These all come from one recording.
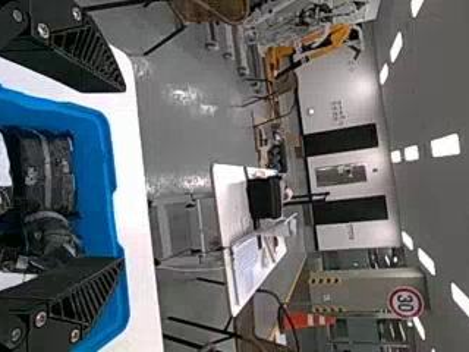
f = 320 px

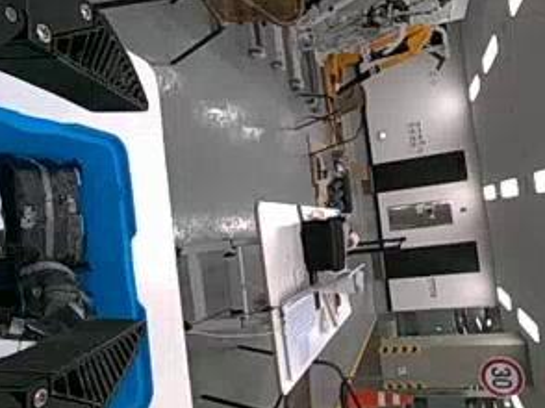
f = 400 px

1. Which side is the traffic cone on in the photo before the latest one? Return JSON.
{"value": "right"}
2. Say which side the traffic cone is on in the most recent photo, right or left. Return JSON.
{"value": "right"}
